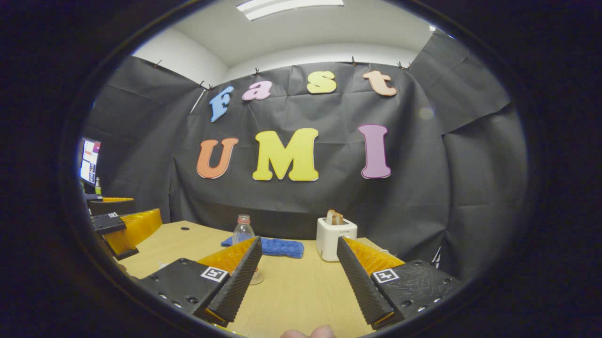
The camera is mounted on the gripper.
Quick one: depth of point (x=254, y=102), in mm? Maybe 980 mm.
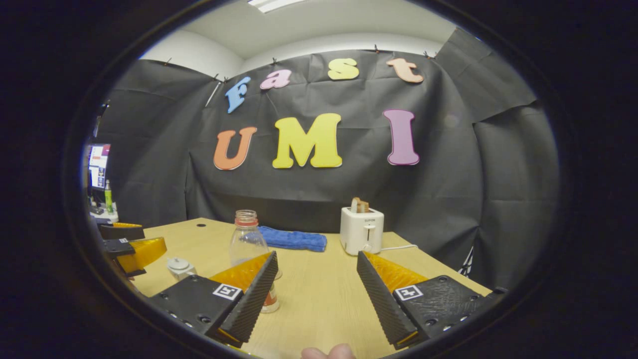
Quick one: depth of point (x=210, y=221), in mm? Maybe 804 mm.
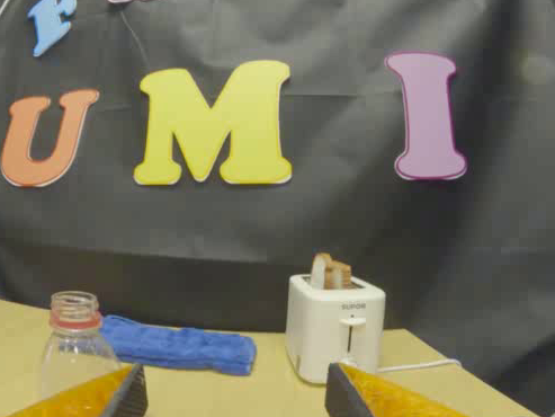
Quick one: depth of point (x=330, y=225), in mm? Maybe 721 mm.
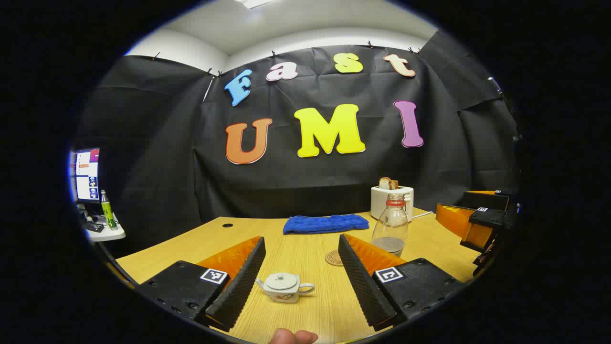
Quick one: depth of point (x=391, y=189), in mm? Maybe 549 mm.
